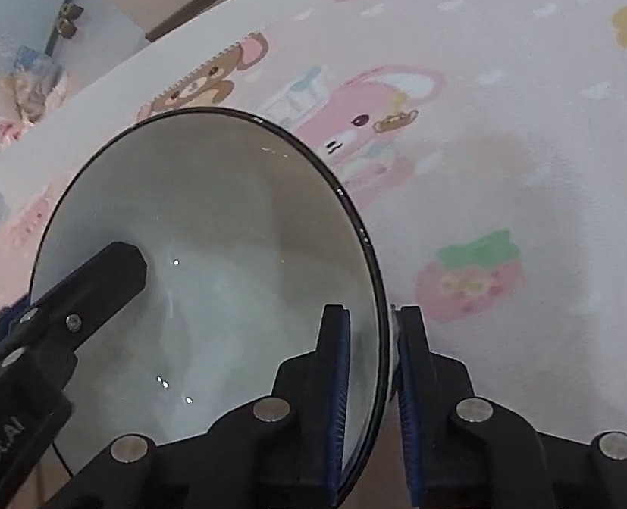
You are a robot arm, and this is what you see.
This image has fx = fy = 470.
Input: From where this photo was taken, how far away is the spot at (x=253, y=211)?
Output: around 139 mm
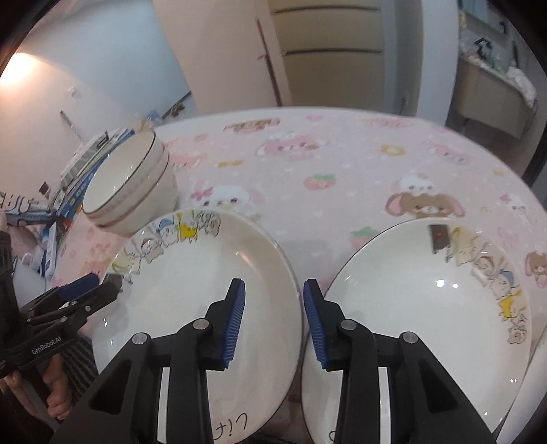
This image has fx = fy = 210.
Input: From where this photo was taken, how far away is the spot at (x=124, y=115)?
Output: around 1830 mm
